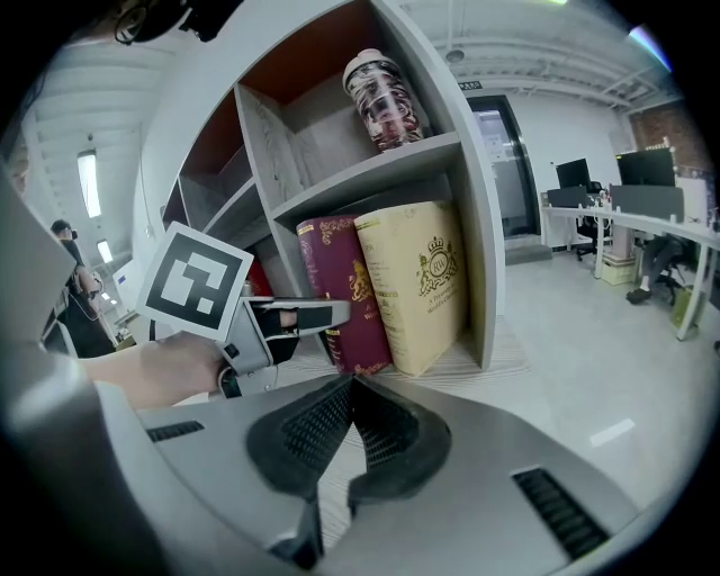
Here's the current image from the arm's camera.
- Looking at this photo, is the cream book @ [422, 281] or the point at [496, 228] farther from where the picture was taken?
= point at [496, 228]
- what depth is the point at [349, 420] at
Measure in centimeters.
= 9.2
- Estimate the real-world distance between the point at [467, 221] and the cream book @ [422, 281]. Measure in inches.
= 3.8
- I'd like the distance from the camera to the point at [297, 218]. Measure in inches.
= 10.0
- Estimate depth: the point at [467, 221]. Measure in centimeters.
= 17.9
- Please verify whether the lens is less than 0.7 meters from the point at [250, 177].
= Yep
